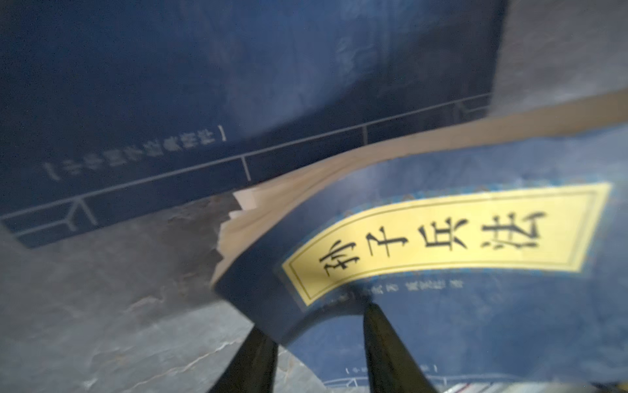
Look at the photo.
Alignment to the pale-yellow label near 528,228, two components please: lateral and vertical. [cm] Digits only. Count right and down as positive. 5.3, -5.6
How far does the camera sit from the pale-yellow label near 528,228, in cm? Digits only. 5.5
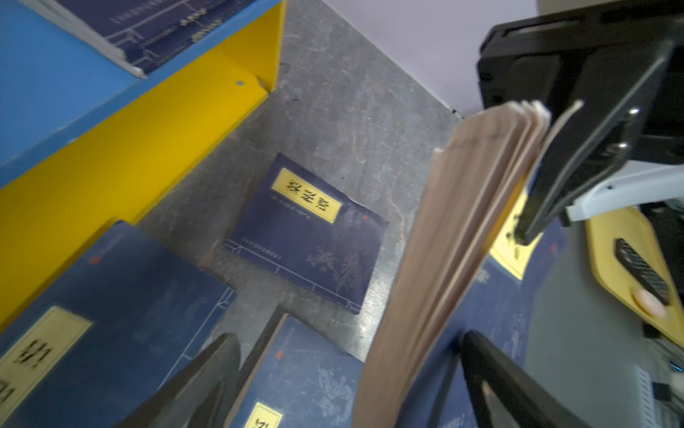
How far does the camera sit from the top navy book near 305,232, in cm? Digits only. 32.3
